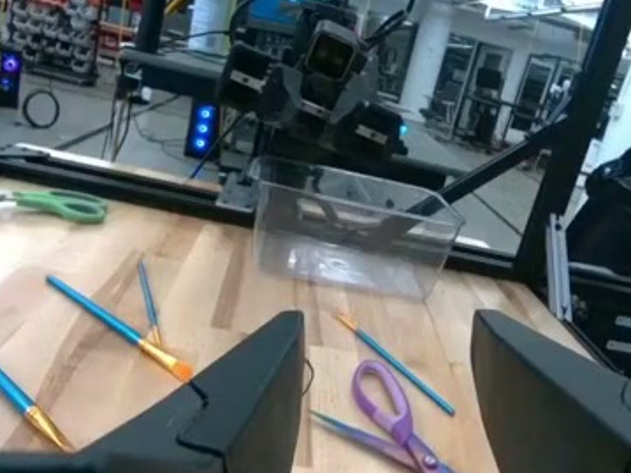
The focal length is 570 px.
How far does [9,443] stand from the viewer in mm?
321

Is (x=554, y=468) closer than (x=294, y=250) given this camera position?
Yes

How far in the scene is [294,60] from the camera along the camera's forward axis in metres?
0.61

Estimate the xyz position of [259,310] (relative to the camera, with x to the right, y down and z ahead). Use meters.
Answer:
(-0.052, 0.069, 0.541)

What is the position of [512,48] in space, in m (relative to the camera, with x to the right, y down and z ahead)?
(1.561, -1.491, 4.421)

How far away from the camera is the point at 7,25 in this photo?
5020 millimetres

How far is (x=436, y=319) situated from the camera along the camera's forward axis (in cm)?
61.5

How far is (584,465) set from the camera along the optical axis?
2.66 inches

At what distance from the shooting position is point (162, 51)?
49.58 inches

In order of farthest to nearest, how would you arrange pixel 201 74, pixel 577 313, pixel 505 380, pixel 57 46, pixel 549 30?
1. pixel 57 46
2. pixel 549 30
3. pixel 201 74
4. pixel 577 313
5. pixel 505 380

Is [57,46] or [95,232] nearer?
[95,232]

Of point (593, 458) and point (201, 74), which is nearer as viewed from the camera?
point (593, 458)

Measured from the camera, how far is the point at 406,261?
61.1 centimetres

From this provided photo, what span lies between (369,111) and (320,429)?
0.33 metres

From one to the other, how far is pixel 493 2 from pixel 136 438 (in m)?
4.87

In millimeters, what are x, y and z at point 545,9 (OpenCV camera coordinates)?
(1784, -1757, 4299)

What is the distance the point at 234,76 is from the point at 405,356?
0.32 meters

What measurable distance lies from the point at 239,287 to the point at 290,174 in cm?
20.4

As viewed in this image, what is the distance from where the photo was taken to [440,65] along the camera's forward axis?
4.52 meters

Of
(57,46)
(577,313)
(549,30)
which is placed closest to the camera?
(577,313)

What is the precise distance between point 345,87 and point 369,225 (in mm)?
145

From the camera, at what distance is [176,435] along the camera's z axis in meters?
0.06

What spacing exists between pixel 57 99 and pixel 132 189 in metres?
4.94
